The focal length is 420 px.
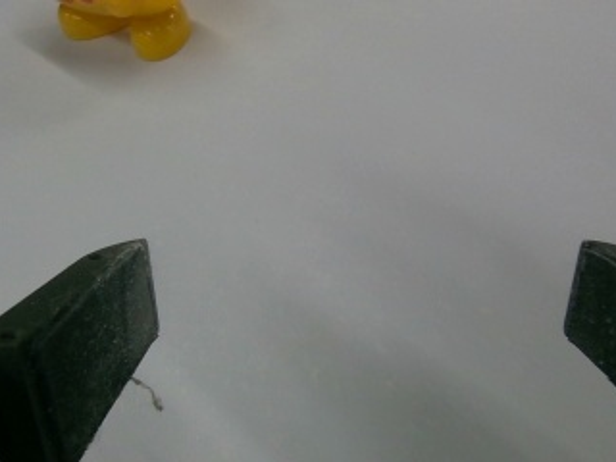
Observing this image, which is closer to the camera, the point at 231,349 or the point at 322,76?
the point at 231,349

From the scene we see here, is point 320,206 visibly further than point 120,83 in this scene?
No

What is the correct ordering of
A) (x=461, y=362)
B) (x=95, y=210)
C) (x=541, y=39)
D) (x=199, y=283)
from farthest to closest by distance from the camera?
(x=541, y=39) > (x=95, y=210) > (x=199, y=283) > (x=461, y=362)

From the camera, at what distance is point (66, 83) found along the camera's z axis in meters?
0.25

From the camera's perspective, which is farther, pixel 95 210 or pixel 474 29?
pixel 474 29

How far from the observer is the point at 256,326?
14.5 cm

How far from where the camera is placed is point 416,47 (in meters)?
0.23

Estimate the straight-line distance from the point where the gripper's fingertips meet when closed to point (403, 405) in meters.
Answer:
0.05

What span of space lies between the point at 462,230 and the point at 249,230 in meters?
0.08

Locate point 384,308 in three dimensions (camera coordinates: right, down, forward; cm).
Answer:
(2.6, 2.7, 14.3)

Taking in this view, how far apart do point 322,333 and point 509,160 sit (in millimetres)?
109

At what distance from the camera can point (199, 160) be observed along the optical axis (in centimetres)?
19.6

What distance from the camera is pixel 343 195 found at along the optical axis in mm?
174

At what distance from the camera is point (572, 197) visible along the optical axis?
0.526 feet

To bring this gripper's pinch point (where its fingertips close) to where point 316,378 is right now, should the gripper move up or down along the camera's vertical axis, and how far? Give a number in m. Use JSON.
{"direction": "down", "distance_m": 0.040}

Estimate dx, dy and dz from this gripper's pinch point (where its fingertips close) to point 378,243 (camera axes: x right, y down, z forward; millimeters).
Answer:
(13, -2, 47)

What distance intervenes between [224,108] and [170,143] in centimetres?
3.3

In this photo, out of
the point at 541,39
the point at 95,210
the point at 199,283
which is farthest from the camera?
the point at 541,39

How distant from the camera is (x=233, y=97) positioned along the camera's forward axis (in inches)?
8.74

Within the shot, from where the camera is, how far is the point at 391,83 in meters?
0.21

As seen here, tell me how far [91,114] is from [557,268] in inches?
9.15

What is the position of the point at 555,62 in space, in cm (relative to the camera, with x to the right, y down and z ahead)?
(12.8, -8.7, 21.0)

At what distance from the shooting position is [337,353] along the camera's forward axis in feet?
0.45

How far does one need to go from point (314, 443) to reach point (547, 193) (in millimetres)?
128

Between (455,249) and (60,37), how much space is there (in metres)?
0.29

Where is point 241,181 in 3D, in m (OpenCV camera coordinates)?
(-0.029, -0.022, 0.185)

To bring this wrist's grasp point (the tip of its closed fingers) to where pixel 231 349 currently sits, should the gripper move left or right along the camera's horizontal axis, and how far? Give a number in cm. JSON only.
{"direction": "left", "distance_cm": 3.9}
